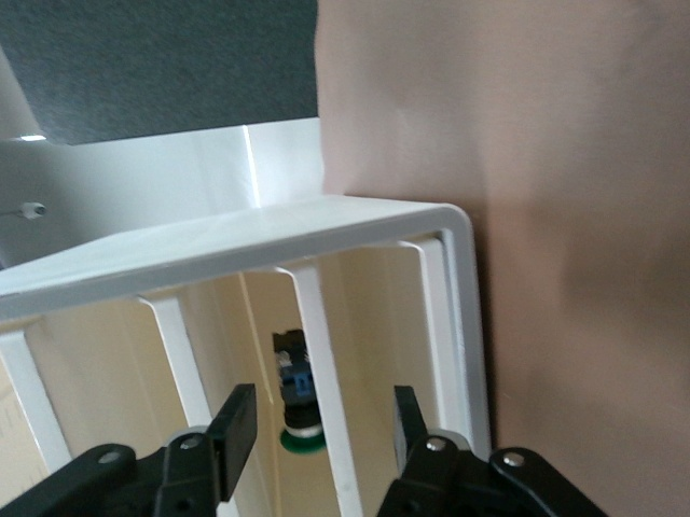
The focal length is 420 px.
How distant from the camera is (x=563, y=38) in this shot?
0.145 metres

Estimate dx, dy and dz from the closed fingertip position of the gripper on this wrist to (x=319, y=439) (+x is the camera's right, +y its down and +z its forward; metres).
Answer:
(-0.009, 0.055, 0.110)

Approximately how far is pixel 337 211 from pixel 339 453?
0.146m

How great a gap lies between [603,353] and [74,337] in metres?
0.225

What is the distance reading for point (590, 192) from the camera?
5.73 inches

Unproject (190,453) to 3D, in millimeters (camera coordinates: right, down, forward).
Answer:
(-43, 52, 113)

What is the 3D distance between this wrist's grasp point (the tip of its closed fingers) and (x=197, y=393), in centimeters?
7.5

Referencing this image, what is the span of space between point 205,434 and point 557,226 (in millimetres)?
147

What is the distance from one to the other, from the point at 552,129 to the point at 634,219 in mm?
48

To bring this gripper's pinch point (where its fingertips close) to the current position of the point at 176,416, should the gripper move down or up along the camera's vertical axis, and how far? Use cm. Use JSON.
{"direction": "down", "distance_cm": 2.1}

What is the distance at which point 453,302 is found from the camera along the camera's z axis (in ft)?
0.739

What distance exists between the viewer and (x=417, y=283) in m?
0.236

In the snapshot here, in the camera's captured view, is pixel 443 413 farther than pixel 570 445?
Yes

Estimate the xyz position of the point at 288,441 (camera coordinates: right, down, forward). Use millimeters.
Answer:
(-41, 121, 282)

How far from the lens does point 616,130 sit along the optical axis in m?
0.131

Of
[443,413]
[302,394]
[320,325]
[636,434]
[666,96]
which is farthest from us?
[302,394]

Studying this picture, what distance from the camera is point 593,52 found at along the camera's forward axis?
0.134m

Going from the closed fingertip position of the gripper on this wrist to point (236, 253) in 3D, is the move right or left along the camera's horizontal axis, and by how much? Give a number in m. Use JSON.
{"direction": "left", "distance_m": 0.039}

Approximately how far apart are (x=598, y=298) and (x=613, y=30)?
8.8 cm

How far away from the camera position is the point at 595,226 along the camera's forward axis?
0.146 m

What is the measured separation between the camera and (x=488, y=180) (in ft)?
0.683

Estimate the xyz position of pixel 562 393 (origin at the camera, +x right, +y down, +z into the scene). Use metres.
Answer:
(0.093, 0.057, 0.180)

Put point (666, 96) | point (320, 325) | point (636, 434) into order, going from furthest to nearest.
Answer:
point (320, 325) → point (636, 434) → point (666, 96)

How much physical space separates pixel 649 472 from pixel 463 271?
0.110 m

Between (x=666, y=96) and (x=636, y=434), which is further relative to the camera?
(x=636, y=434)

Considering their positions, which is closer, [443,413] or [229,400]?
[229,400]

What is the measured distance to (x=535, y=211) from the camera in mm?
177
